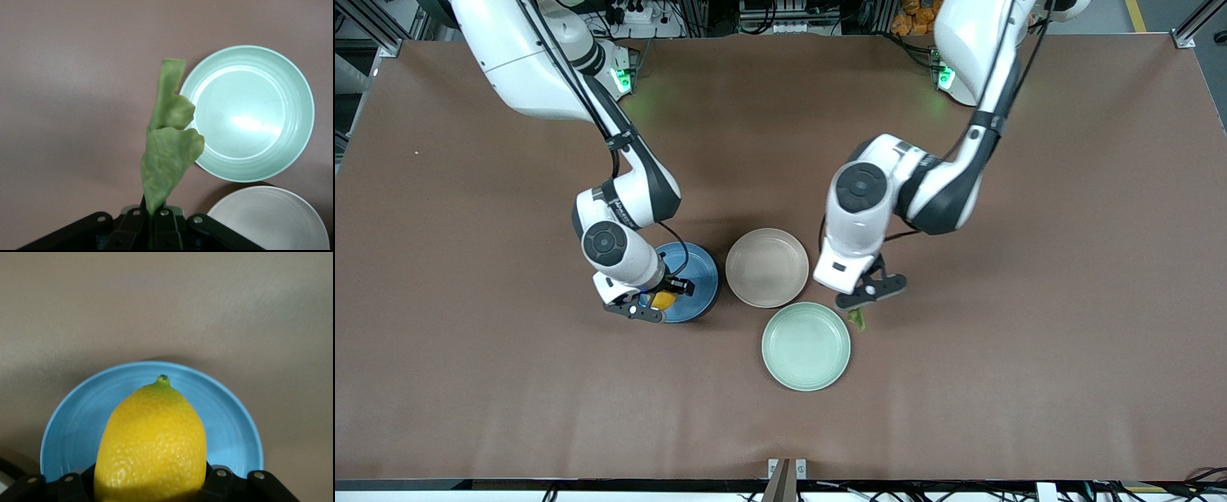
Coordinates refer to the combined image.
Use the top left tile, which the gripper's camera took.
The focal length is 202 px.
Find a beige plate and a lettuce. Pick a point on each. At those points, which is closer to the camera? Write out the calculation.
Beige plate: pixel (273, 221), depth: about 32.1 cm
Lettuce: pixel (167, 151), depth: about 12.2 cm
Compare the depths: 12.2 < 32.1
Closer: lettuce
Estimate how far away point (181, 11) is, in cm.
31.1
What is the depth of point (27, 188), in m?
0.335
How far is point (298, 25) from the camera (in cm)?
30.6
